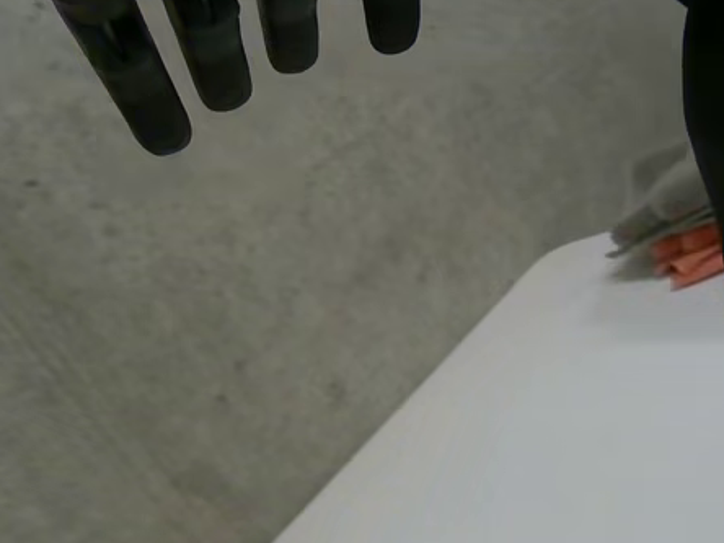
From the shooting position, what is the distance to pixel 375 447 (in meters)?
0.727

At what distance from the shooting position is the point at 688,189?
1.864ft

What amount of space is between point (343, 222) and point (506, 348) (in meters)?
0.253

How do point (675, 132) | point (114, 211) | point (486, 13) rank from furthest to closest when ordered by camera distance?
point (675, 132), point (486, 13), point (114, 211)

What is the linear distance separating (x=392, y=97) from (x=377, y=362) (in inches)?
14.57

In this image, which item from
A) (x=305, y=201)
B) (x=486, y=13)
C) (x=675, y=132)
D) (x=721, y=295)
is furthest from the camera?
(x=675, y=132)

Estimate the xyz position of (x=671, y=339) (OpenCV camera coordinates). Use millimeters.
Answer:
(270, 60, 539)

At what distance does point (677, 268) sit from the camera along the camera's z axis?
62.6 centimetres

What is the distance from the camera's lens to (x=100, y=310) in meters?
0.630

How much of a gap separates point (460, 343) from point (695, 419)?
1.464ft

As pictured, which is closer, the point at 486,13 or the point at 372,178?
the point at 372,178

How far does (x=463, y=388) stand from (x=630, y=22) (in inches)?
38.90

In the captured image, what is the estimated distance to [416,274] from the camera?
2.801ft

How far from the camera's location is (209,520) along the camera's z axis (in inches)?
25.35

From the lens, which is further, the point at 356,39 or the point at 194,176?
the point at 356,39

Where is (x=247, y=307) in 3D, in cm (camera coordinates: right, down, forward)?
(-12.5, 4.0, 71.3)

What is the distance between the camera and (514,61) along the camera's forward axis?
1060 mm

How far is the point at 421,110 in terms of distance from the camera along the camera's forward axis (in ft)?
3.010

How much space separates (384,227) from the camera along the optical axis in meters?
0.838

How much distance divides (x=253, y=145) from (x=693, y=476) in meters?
0.571

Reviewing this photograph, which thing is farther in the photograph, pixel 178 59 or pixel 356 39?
pixel 356 39

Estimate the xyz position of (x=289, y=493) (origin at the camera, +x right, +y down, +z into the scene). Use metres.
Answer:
(-0.078, 0.240, 0.695)

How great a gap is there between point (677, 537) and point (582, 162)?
86.3cm
